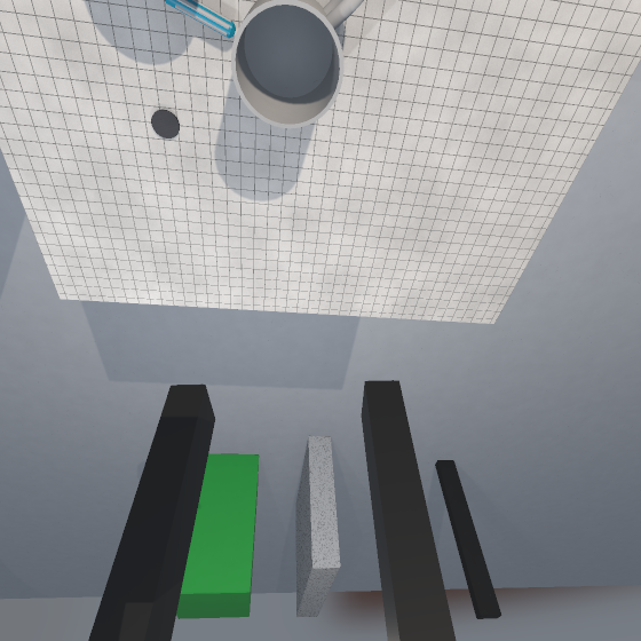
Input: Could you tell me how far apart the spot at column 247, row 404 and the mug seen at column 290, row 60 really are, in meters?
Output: 1.710 meters
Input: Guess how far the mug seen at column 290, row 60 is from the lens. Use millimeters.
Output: 345 millimeters
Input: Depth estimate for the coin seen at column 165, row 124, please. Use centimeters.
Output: 37.6 centimeters
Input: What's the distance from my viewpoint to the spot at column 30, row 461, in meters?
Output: 2.158 meters
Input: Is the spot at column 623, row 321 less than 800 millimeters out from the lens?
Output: No
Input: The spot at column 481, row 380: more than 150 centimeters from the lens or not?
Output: Yes
